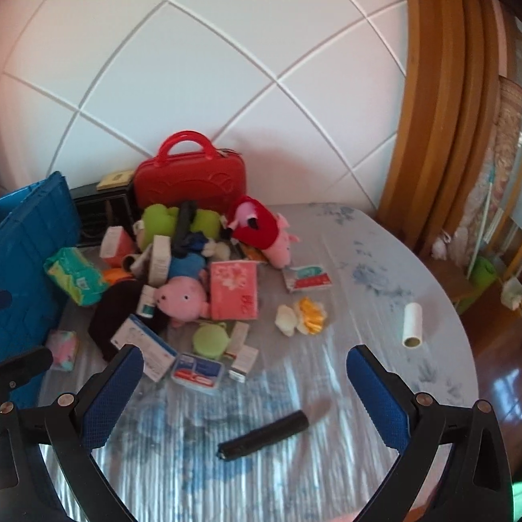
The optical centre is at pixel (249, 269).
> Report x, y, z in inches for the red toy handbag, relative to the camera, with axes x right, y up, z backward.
(-3.6, 9.6, -22.8)
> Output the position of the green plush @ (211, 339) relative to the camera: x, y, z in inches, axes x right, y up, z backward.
(-2.5, -4.7, -17.4)
